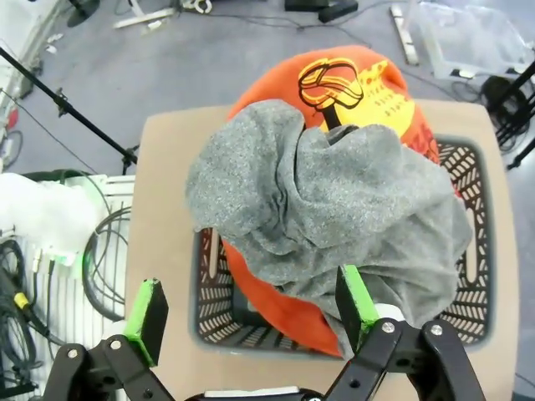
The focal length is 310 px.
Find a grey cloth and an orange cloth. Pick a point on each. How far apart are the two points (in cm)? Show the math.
Grey cloth: pixel (309, 202), depth ≈ 18.4 cm
Orange cloth: pixel (348, 83), depth ≈ 23.7 cm
Difference across the image ≈ 11.0 cm
Depth difference = 23.7 − 18.4 = 5.3 cm
Distance = √(difference across the image² + depth difference²) = √(11.0² + 5.3²) = 12.2 cm
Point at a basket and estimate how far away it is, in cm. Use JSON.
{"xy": [226, 321], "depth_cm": 35.7}
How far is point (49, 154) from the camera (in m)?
1.618
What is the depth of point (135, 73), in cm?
163.8
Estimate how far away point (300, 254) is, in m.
0.212
